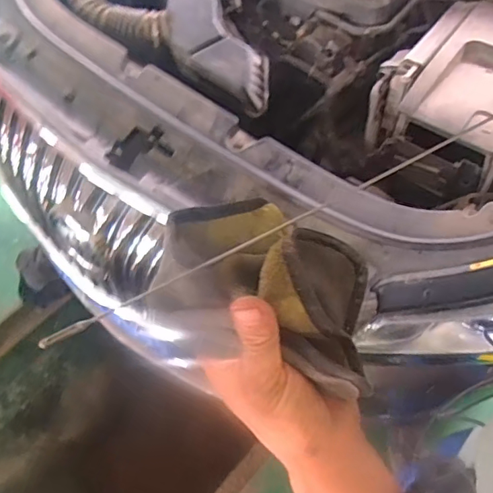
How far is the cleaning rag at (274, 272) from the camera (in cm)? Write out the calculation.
Endpoints: (145, 302), (360, 362)
Real span ~ 14.0 cm
Span in the image = sqrt((360 - 145)**2 + (362 - 302)**2) = 223 px
Focal length ~ 490 px
Distance = focal length * real span / span in the image = 490 * 14.0 / 223 = 30.8 cm
